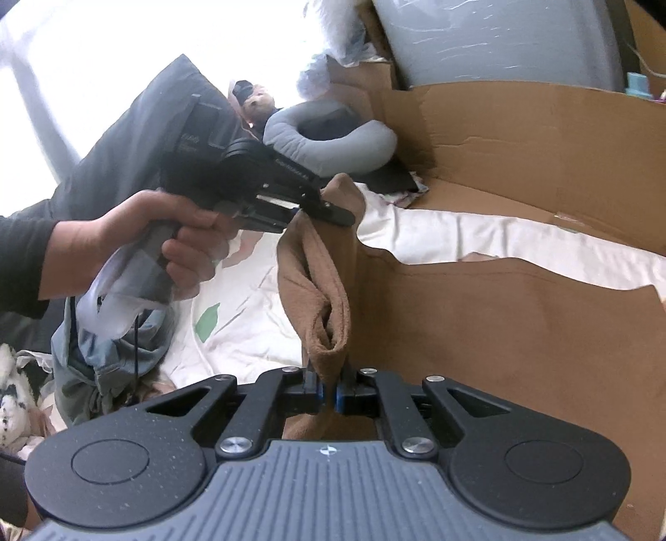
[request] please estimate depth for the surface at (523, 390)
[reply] approximately 22.3 centimeters
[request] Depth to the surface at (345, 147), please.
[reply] approximately 56.6 centimeters
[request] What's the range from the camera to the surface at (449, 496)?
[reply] approximately 4.1 centimeters
